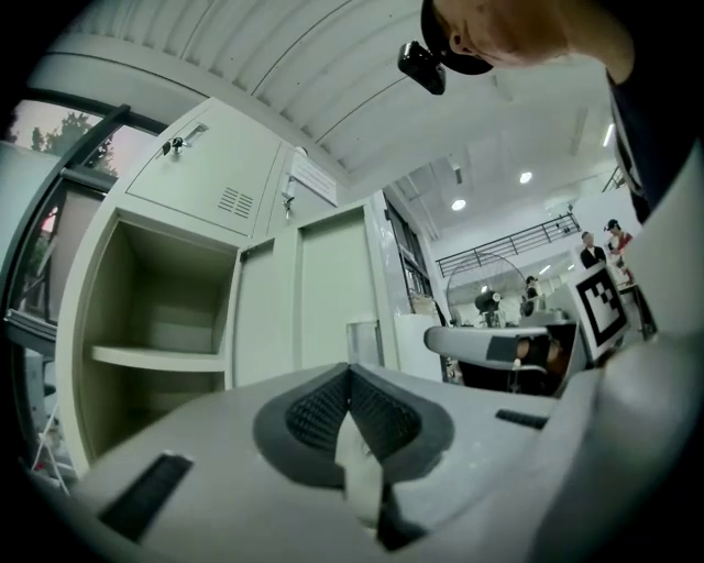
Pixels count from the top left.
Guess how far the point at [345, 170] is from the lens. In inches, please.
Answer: about 62.6in
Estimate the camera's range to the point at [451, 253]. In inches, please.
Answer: about 209.5in
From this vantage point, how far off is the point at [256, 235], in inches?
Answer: about 12.3in
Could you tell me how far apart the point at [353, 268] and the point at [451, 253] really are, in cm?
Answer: about 633.0cm
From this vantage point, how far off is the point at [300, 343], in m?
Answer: about 0.188m
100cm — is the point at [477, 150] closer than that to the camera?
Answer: no
